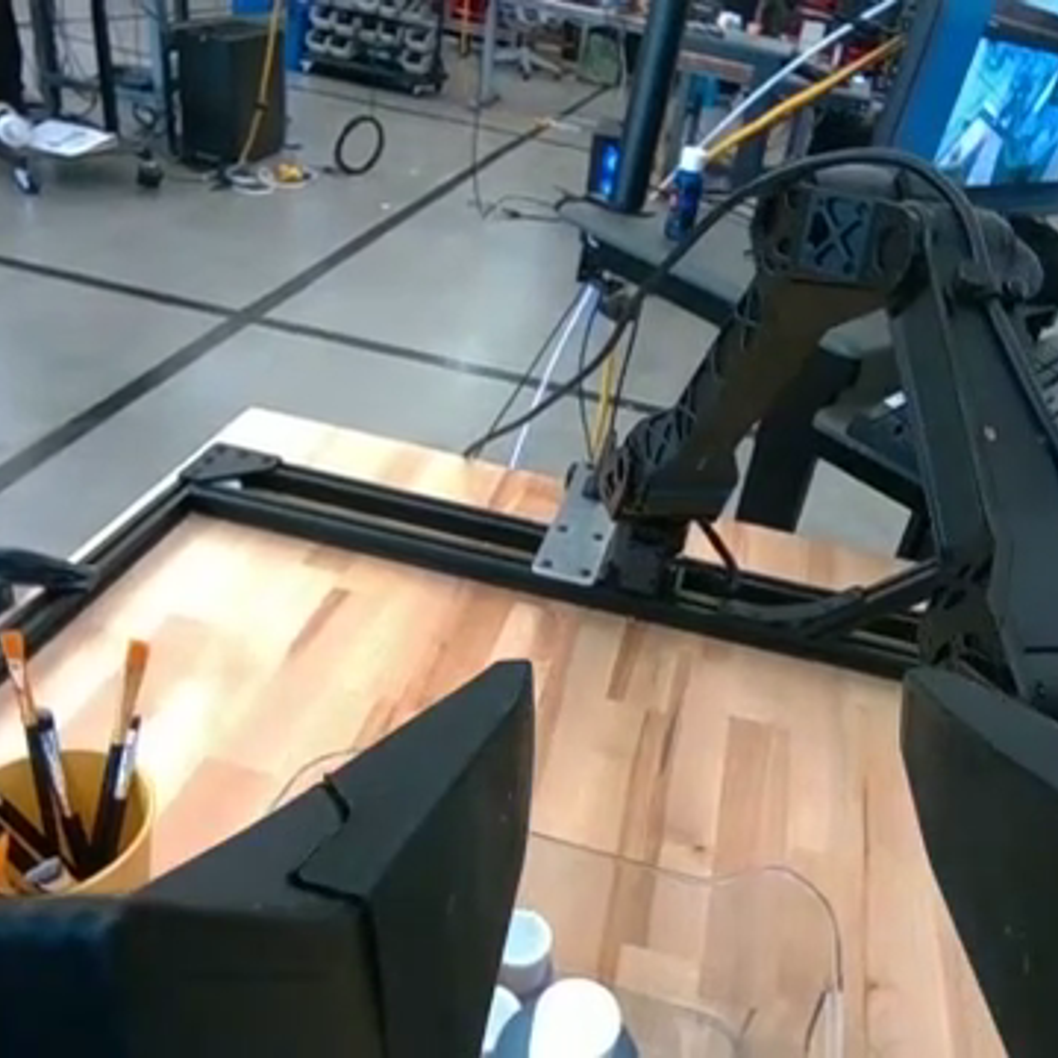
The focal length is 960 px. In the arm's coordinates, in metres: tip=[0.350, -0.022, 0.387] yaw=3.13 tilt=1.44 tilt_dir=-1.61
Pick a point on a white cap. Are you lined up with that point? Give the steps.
White cap: pixel (577, 1009)
Going straight down, the gripper lands: below the picture
Error right in the picture ≈ 0.015 m
Error up in the picture ≈ 0.107 m
Picture right, in the arm's axes = (cos(yaw), sin(yaw)) = (cos(3.13), sin(3.13)) = (-1.000, 0.012)
Picture up, in the arm's axes = (-sin(yaw), cos(yaw)) = (-0.012, -1.000)
Move = error right × picture right + error up × picture up = 0.015 × (-1.000, 0.012) + 0.107 × (-0.012, -1.000) = (-0.016, -0.107) m
Target = tip + move = (0.350, -0.022) + (-0.016, -0.107) = (0.334, -0.129) m
Length of the move = √((-0.016)² + (-0.107)²) = 0.108 m
Lined up (within 0.02 m)? 0.108 ≥ 0.02, so no
